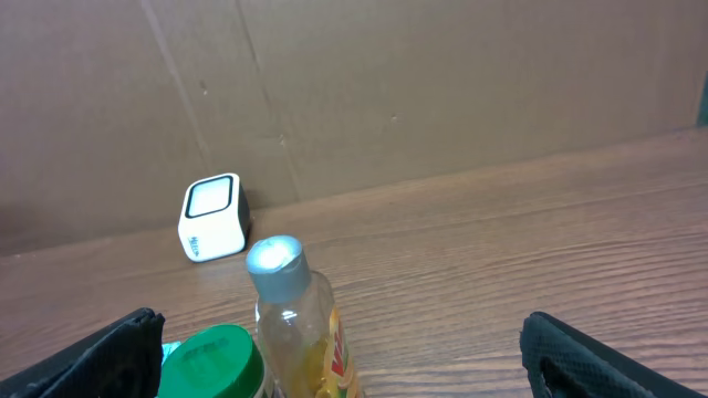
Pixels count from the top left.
- Swinging the camera to the left, is the green-lidded jar lost from view earlier or later than the middle of the current shot?
Options: earlier | later
- later
- Drag the green-lidded jar horizontally toward the nearest side edge of the frame. Which of its sides is at the back, left or right?
Options: left | right
- right
